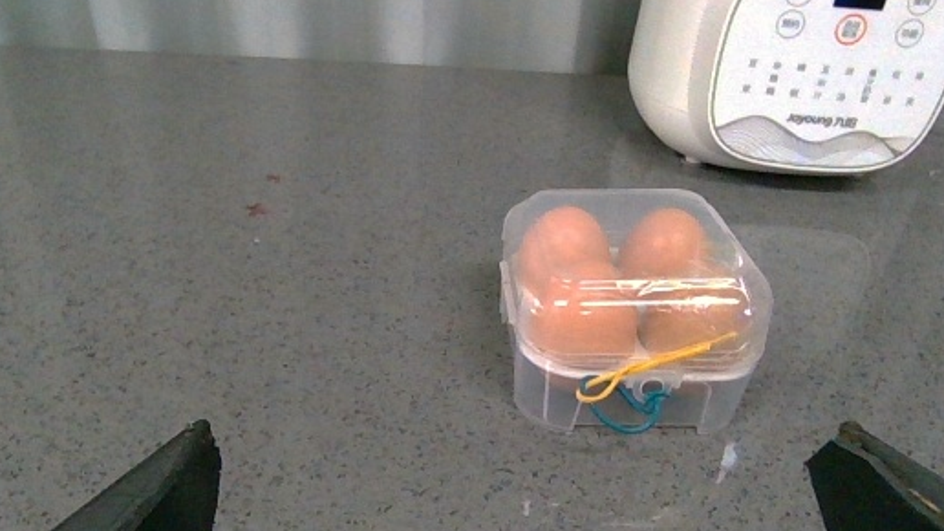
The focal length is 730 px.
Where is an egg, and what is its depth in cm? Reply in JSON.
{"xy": [665, 246], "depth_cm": 31.5}
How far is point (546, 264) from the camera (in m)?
0.29
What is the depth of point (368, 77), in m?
0.73
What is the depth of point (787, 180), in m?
0.53
